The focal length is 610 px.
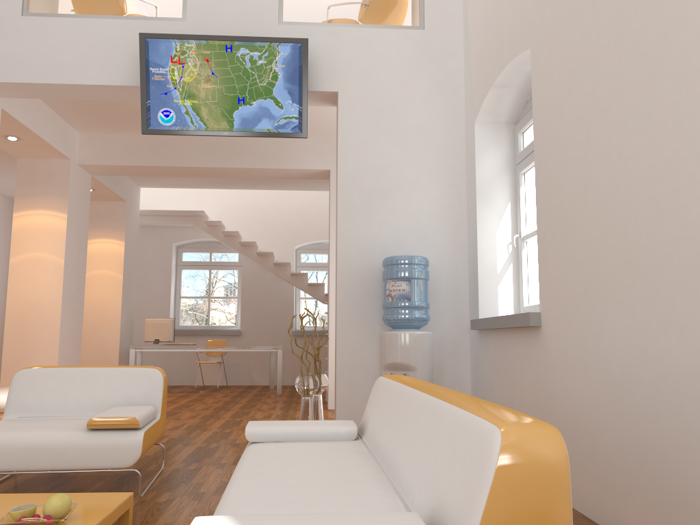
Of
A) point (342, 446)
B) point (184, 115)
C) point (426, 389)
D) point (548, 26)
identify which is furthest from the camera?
point (184, 115)

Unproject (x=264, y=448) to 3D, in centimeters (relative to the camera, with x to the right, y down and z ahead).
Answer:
(-37, 81, 265)

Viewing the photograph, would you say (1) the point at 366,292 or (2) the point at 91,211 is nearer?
(1) the point at 366,292

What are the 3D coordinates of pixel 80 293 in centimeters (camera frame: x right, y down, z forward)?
(-342, 39, 769)

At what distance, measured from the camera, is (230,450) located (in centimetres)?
458

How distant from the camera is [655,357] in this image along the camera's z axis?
2331mm

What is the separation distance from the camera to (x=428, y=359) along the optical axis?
15.3ft

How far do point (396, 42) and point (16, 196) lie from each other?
492 cm

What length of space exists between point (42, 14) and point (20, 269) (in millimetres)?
3177

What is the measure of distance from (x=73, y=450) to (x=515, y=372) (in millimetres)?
2642

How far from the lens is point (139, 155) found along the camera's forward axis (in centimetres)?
761

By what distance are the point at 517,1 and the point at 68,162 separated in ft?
18.5

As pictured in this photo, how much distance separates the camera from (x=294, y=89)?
5.12 metres

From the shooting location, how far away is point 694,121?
6.91 feet

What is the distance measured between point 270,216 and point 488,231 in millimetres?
7222

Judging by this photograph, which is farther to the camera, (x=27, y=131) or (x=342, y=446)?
(x=27, y=131)

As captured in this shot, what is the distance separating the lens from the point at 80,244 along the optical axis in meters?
7.67

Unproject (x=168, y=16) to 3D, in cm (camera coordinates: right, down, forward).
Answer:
(-159, -216, 532)

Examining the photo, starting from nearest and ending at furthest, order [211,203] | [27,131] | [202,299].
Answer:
[27,131] < [211,203] < [202,299]

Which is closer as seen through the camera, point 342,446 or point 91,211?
point 342,446

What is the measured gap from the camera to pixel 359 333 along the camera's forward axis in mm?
5047

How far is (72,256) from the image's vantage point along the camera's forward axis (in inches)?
293

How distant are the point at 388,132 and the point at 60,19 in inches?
118
